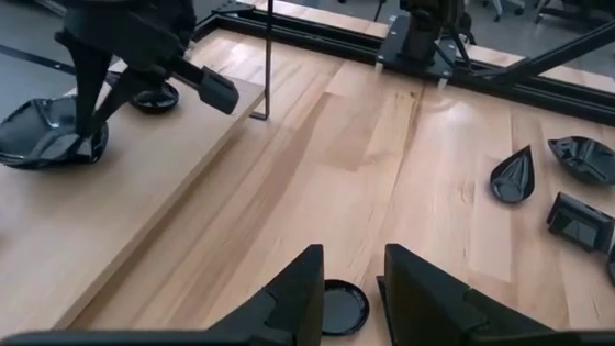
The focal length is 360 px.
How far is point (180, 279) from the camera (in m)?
0.312
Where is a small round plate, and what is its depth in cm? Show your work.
Location: (344, 308)
Edges: (345, 335), (347, 282)
Span in the image = √((347 − 345)² + (335 − 282)²) = 53 px
Physical span ≈ 4.3 cm
Depth = focal length × physical span ÷ span in the image = 360 × 4.3 ÷ 53 = 29.2 cm
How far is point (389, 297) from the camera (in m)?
0.098
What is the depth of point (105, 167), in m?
0.331
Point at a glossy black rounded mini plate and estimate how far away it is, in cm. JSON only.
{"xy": [37, 131], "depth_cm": 32.0}
